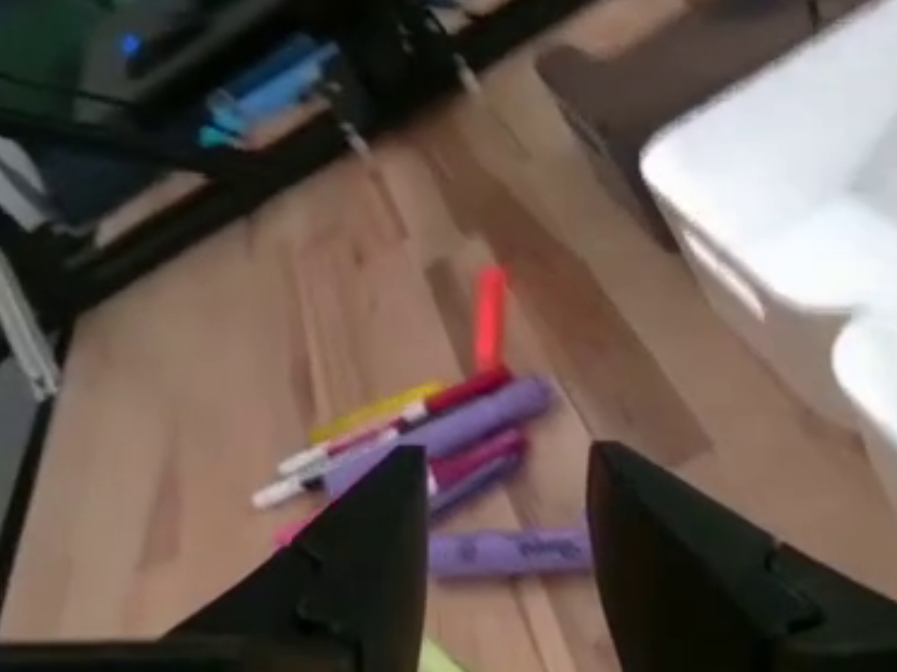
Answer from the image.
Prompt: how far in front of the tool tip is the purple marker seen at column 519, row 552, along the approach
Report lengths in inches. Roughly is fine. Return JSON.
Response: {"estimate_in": 7}

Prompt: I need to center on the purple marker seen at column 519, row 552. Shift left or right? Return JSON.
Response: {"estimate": "right"}

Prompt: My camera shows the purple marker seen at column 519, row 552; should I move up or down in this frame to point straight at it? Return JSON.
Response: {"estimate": "down"}

